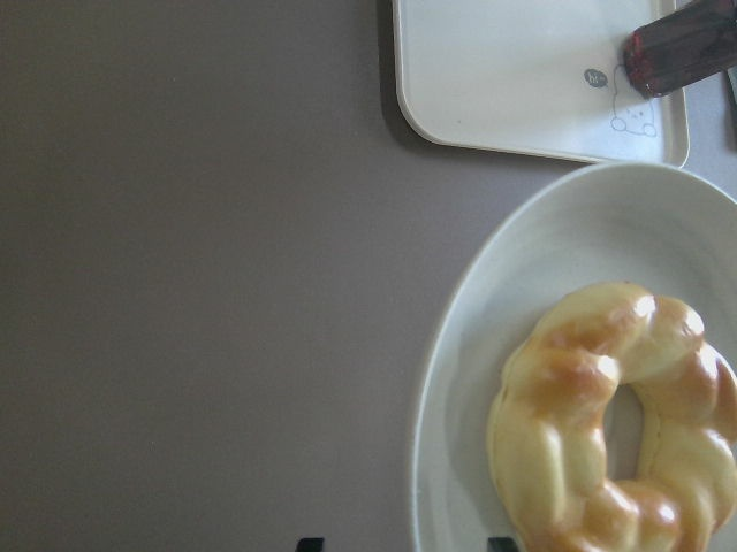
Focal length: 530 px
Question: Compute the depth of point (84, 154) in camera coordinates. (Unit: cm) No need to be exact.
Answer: 28 cm

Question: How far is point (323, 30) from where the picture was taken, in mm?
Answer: 349 mm

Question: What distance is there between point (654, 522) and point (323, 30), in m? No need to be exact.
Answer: 0.32 m

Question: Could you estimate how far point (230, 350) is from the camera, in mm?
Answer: 306 mm

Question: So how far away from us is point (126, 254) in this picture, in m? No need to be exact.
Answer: 0.29 m

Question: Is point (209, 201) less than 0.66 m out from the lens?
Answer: Yep

